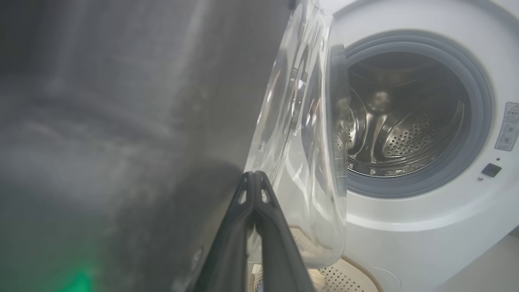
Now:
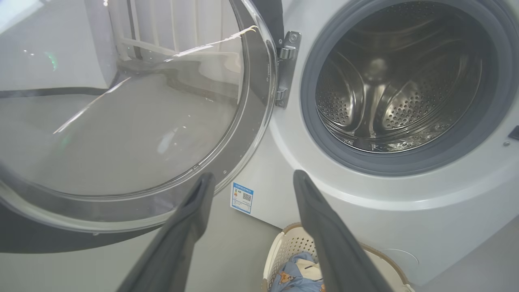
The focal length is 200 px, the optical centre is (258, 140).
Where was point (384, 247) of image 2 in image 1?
[369, 265]
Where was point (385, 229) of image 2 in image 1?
[370, 247]
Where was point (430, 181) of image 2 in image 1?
[413, 206]
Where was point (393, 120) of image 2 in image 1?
[393, 148]
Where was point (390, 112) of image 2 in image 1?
[390, 141]
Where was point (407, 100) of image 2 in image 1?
[407, 132]
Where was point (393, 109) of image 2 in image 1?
[393, 138]
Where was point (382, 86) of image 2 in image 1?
[384, 116]
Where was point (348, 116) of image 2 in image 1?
[351, 140]
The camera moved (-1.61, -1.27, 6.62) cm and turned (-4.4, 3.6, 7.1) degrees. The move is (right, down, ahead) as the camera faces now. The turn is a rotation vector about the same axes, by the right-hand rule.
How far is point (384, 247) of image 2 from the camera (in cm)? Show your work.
Match in image 1: (369, 265)
Lens distortion: small
Without the rotation = (369, 265) rotated by (4.4, -3.6, -7.1) degrees = (362, 228)
Shift in x = 362 - 384 = -22 px
Pixels from centre = 362 - 258 = 104 px
Depth = (focal length · move right - pixels from centre · move ahead) / shift = (200 · (-1.61) - 104 · 6.62) / (-22) = (-322 - 688.48) / (-22) = -1010.48 / (-22) = 45.9 cm
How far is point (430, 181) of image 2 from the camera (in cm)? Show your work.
Match in image 1: (413, 206)
Lens distortion: too large to triangulate
Estimated depth ≈ 36.6 cm
